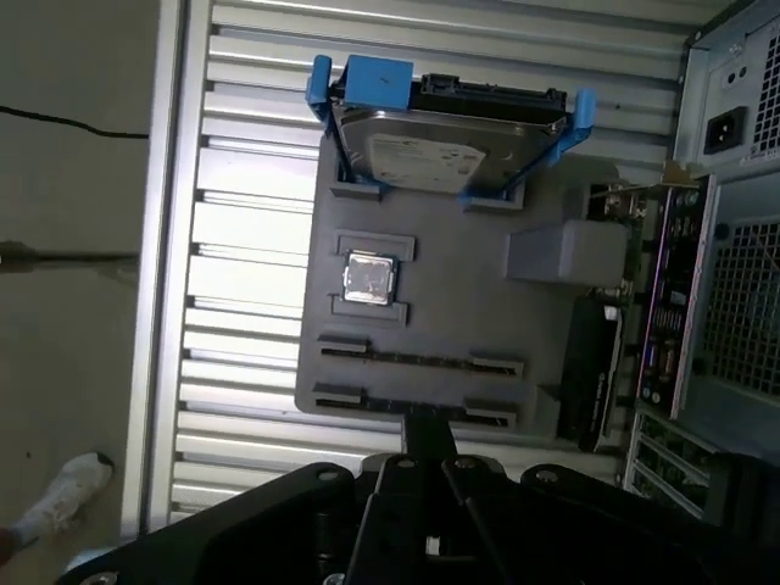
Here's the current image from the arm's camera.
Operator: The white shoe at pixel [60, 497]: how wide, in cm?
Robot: 8.8
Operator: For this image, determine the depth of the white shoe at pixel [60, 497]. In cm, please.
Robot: 109.6
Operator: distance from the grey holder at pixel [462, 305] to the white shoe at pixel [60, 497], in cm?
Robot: 119.2
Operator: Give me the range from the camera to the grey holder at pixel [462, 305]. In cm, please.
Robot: 35.2
